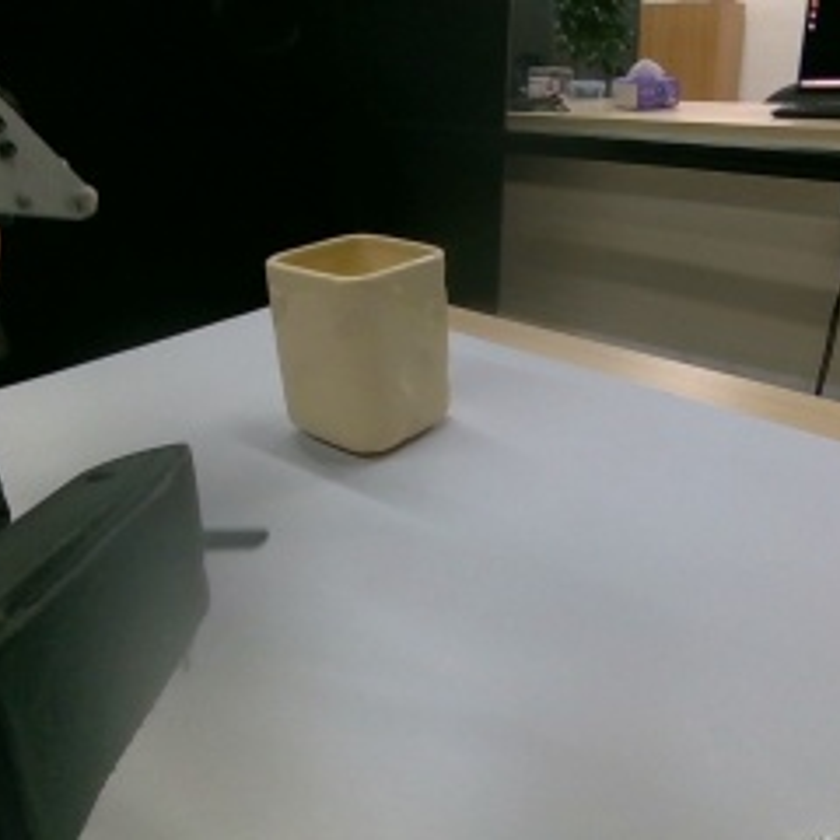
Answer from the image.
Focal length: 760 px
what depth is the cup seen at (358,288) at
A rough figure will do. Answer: ~0.40 m
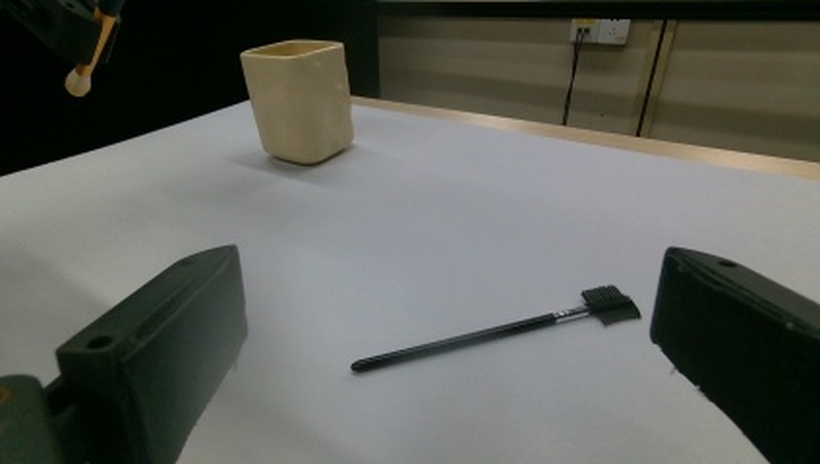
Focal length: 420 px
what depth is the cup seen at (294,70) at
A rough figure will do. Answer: ~0.38 m
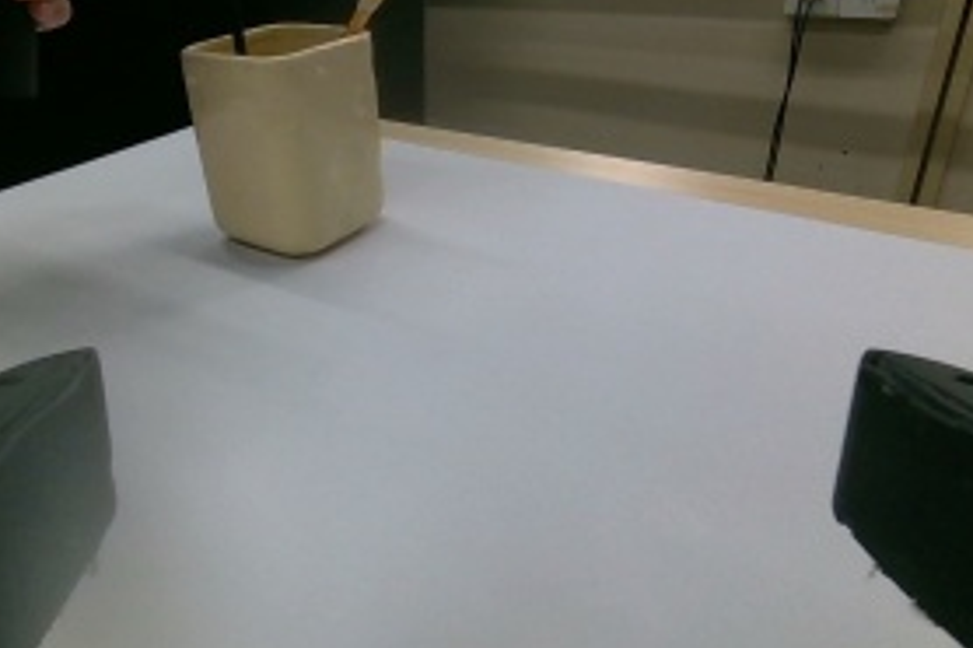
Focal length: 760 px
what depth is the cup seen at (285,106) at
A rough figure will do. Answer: ~0.38 m
